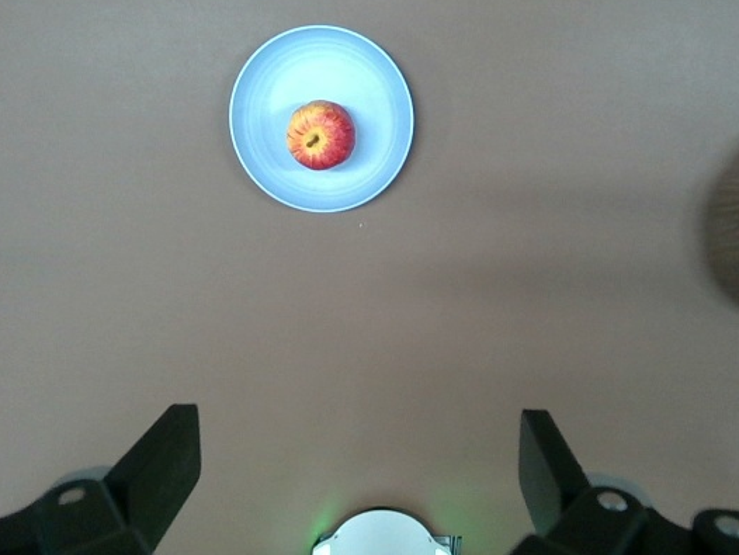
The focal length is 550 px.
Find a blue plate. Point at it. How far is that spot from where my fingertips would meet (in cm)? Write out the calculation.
Where the fingertips would meet: at (360, 440), depth ≈ 16.4 cm
Blue plate: at (308, 63), depth ≈ 58.9 cm
Forward = object depth - fingertip depth = 58.9 - 16.4 = 42.5 cm
Right of the fingertips ≈ -8.3 cm
Down from the fingertips ≈ -24.7 cm
Distance = √(forward² + right² + down²) = √(42.5² + (-8.3)² + (-24.7)²) = 49.9 cm
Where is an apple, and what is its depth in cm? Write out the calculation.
Location: (321, 129)
Edges: (321, 100), (321, 169)
Apparent size = 169 - 100 = 69 px
Actual size ≈ 7.0 cm
Distance from the camera = focal length × actual size / apparent size = 550 × 7.0 / 69 = 55.8 cm
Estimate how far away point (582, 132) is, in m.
0.61
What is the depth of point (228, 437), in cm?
70.2
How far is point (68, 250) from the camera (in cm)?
64.5
